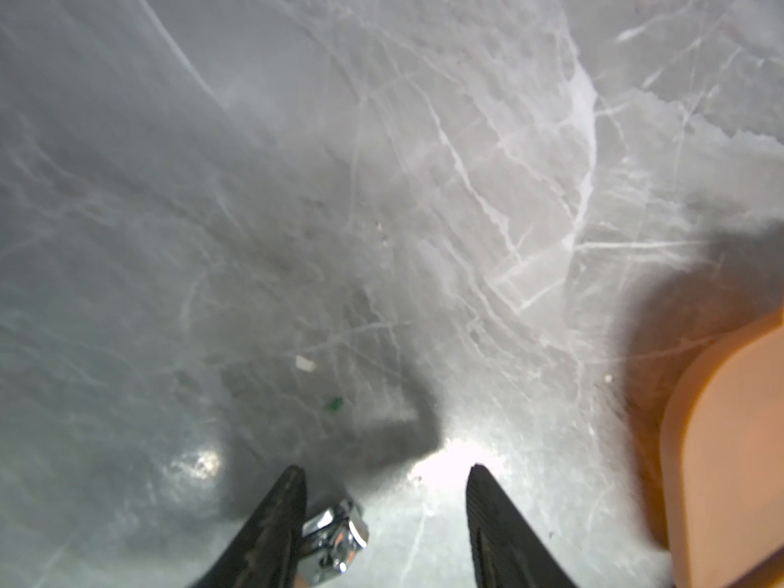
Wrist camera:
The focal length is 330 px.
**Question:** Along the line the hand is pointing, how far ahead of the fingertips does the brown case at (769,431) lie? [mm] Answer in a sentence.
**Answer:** Moving straight along its axis, the tool tip reaches the level of the brown case at (769,431) after 20 mm.

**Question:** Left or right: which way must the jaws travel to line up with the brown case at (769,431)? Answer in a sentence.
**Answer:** Relative to my fingers, the brown case at (769,431) is on my right.

